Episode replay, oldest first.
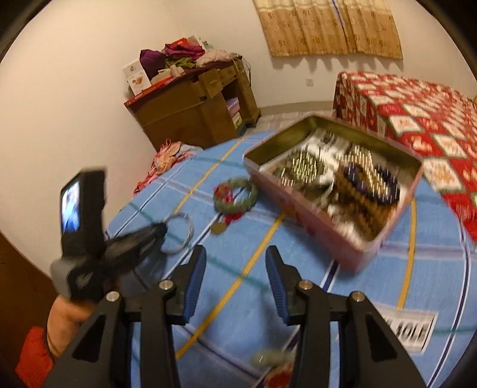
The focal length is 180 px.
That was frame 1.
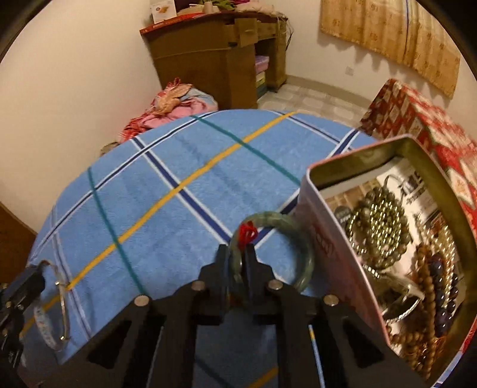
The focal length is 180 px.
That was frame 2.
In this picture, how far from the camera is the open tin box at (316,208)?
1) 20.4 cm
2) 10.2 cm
2

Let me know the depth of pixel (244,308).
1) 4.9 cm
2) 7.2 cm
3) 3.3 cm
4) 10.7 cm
4

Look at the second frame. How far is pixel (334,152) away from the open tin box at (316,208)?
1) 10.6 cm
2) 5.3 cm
1

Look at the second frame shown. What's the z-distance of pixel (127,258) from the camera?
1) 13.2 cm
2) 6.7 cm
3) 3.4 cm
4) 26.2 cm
1

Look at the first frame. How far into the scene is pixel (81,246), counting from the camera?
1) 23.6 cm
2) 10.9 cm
2

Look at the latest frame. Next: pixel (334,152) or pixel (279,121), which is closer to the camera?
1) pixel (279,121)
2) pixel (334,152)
2

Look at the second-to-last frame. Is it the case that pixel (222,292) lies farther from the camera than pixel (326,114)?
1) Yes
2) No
2

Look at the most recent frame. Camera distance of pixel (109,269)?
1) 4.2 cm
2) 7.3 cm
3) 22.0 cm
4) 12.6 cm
4

